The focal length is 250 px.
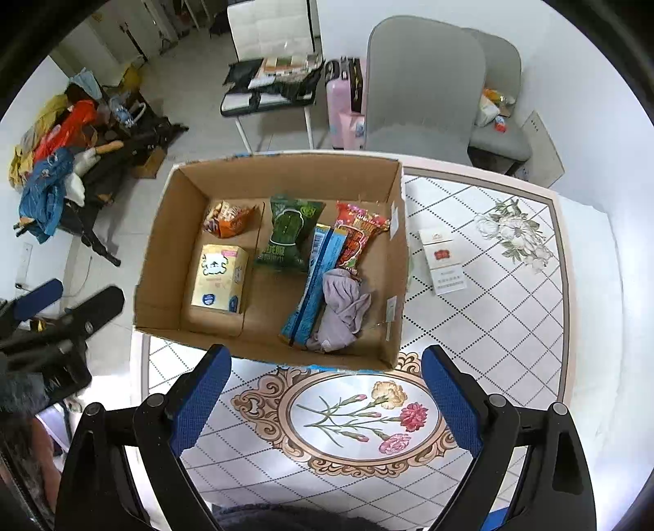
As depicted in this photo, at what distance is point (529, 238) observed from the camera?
357 millimetres

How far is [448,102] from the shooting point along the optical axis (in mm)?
607

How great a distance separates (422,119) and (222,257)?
80.6 centimetres

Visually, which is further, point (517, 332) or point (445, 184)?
point (445, 184)

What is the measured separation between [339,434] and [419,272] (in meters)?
0.271

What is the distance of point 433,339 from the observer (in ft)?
1.117

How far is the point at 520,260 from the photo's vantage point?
1.149ft

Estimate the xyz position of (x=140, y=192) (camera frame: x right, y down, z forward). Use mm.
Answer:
(-1292, -602, 1348)

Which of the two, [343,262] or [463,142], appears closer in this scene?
[343,262]

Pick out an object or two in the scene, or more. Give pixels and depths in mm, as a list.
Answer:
- yellow tissue pack (219,278): 327 mm
- blue packet (313,286): 322 mm
- red packet (358,235): 339 mm
- orange snack bag (229,221): 337 mm
- crumpled lilac cloth (343,315): 297 mm
- green packet (288,235): 338 mm

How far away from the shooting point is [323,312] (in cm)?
34.3

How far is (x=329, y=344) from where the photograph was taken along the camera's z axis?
30.7 centimetres

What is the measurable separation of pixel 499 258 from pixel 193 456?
0.642 m

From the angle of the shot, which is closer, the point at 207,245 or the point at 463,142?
the point at 207,245

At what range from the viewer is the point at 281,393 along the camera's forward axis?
13.46 inches

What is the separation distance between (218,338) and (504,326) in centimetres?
45.2

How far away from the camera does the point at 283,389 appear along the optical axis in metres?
0.343

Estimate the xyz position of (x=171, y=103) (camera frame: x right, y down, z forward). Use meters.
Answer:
(-1.413, -1.610, 1.577)
